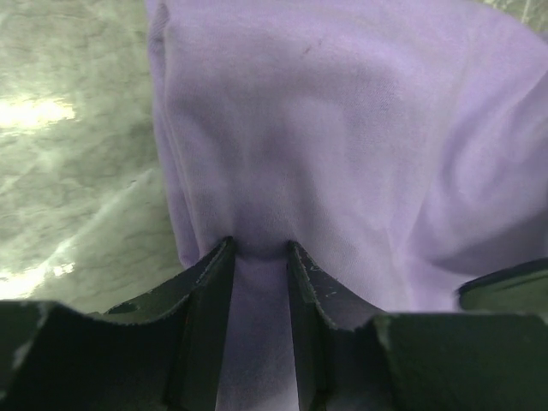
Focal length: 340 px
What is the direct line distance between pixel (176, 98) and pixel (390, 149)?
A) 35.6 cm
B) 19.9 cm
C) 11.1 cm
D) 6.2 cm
C)
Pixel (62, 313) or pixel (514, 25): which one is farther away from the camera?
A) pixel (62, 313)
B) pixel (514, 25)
B)
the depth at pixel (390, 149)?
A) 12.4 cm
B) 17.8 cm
B)
